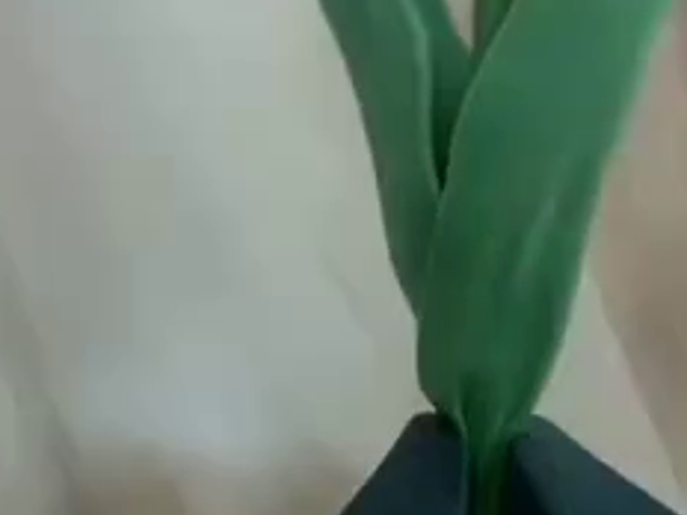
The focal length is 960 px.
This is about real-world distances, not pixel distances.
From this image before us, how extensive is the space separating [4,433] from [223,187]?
0.047 meters

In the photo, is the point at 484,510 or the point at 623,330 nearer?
the point at 484,510

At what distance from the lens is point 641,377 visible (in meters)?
0.141

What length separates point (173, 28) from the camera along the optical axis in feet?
0.480

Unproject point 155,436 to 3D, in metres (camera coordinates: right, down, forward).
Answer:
(-0.027, 0.026, 0.140)

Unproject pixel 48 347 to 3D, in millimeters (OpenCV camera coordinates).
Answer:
(-42, 13, 142)

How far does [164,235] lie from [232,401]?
0.086 ft

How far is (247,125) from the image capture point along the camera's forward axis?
0.475ft

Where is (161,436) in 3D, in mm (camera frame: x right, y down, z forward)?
(-26, 26, 140)

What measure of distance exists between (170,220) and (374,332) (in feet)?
0.112

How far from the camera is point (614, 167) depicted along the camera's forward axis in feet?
0.474

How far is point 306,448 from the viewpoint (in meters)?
0.140

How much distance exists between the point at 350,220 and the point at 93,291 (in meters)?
0.039

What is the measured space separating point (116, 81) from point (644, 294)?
0.085m

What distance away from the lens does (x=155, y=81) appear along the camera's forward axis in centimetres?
14.5

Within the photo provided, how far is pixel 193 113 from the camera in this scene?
14.5 cm

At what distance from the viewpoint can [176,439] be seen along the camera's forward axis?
140 mm

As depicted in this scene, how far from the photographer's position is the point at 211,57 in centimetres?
14.6

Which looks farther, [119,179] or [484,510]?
[119,179]

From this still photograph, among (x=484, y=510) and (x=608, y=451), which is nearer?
(x=484, y=510)
